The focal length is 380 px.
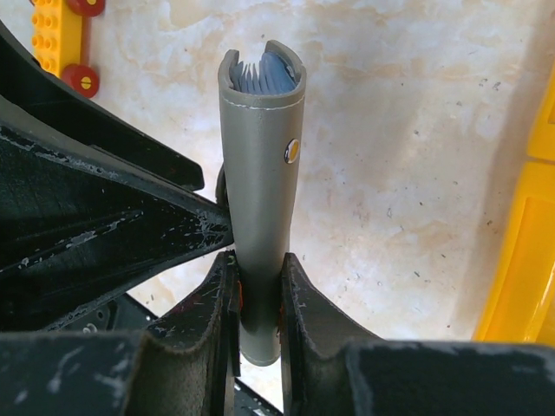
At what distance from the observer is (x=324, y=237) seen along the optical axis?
9.85 inches

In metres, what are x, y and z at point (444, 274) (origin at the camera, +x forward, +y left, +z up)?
(0.222, -0.099, -0.039)

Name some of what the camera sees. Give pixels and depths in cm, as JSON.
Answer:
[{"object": "grey card holder", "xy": [261, 156], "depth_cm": 9.6}]

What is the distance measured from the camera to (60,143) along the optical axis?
3.83 inches

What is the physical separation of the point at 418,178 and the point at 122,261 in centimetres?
16.9

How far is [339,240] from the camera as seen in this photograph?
0.808ft

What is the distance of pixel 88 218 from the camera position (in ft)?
0.368

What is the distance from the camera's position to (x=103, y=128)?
0.491 feet

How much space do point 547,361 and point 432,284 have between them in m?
0.208

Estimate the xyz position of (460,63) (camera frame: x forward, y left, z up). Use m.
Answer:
(0.202, -0.098, 0.078)

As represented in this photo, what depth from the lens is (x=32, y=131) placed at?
93mm

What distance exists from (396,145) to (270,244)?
14.1cm

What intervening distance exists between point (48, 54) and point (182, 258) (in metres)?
0.258

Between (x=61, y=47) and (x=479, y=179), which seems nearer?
(x=479, y=179)

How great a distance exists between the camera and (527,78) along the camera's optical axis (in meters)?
0.191

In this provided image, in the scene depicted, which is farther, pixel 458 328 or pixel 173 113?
pixel 173 113

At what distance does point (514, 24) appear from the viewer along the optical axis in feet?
0.623

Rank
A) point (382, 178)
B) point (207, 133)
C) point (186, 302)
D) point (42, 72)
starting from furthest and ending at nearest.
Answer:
point (207, 133)
point (382, 178)
point (42, 72)
point (186, 302)
